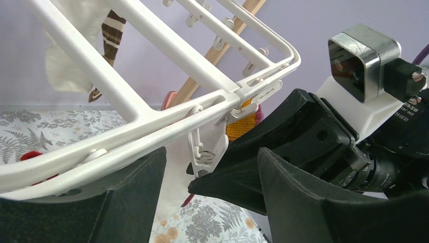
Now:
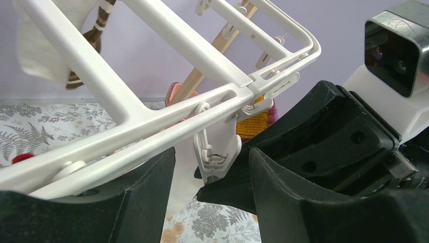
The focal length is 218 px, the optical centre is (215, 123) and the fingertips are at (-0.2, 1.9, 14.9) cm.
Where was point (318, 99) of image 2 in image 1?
[293, 104]
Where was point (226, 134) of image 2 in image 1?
[216, 135]
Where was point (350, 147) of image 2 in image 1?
[316, 143]
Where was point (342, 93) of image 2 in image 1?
[312, 99]
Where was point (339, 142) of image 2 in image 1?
[305, 139]
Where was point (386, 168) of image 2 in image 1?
[346, 161]
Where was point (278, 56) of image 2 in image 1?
[262, 66]
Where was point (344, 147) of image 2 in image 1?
[311, 144]
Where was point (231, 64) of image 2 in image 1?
[221, 73]
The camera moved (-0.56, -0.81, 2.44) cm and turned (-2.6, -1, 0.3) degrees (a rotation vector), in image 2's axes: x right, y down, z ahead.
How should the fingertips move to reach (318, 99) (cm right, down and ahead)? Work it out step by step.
Same point in image 1: (293, 104)
Lens distortion: small
Without the rotation = (293, 104) rotated by (2.6, 1, -0.3) degrees = (298, 93)
Shift in x = 298 − 318 = -20 px
Pixels from centre = 298 − 215 = 83 px
Depth = (focal length × move right − pixels from centre × move ahead) ÷ shift = (218 × (-0.56) − 83 × 2.44) ÷ (-20) = (-122.08 − 202.52) ÷ (-20) = -324.6 ÷ (-20) = 16.2 cm
Right of the camera = (x − centre x) × depth ÷ focal length = (318 − 215) × 16.2 ÷ 218 = 7.7 cm
Down from the camera = (y − centre y) × depth ÷ focal length = (99 − 123) × 16.2 ÷ 218 = -1.8 cm
Offset = (right, down, depth) − fingertips = (7.7, -1.8, 16.2) − (-0.2, 1.9, 14.9) = (7.9, -3.7, 1.3) cm
If I closed now, would that point be between the fingertips? no
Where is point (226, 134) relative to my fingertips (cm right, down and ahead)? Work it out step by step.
Same point in image 1: (216, 135)
Lens distortion: small
Without the rotation = (216, 135) rotated by (2.6, 1, -0.3) degrees = (220, 125)
Shift in y = 125 − 134 = -9 px, too small to triangulate
Depth by eye ≈ 15.6 cm
Right of the camera = (x − centre x) × depth ÷ focal length = (226 − 215) × 15.6 ÷ 218 = 0.8 cm
Down from the camera = (y − centre y) × depth ÷ focal length = (134 − 123) × 15.6 ÷ 218 = 0.8 cm
Offset = (right, down, depth) − fingertips = (0.8, 0.8, 15.6) − (-0.2, 1.9, 14.9) = (1.0, -1.1, 0.7) cm
If I closed now, would that point be between the fingertips? maybe
